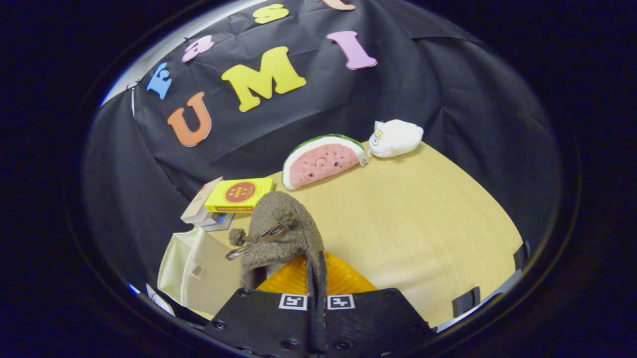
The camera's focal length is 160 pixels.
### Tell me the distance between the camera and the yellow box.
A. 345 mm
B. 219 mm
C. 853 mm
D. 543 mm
D. 543 mm

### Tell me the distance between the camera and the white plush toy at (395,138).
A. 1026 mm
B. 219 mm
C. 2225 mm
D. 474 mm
D. 474 mm

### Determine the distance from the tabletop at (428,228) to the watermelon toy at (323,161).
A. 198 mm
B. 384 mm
B. 384 mm

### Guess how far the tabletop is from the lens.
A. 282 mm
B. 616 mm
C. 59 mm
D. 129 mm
A. 282 mm

